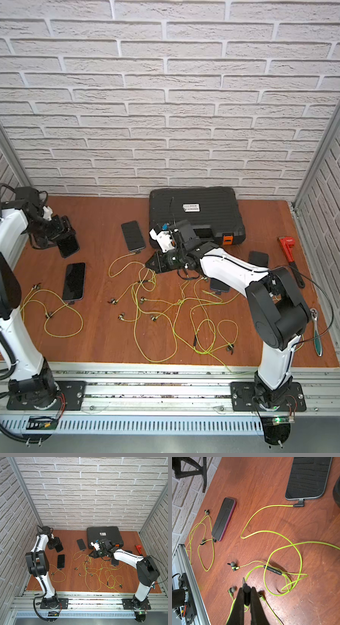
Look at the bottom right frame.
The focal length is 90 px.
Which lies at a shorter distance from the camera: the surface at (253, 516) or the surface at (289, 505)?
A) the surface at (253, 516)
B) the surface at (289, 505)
B
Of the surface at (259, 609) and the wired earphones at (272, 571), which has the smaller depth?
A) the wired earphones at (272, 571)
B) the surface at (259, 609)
B
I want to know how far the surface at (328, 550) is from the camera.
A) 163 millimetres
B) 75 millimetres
A
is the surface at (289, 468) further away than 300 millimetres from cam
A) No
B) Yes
A
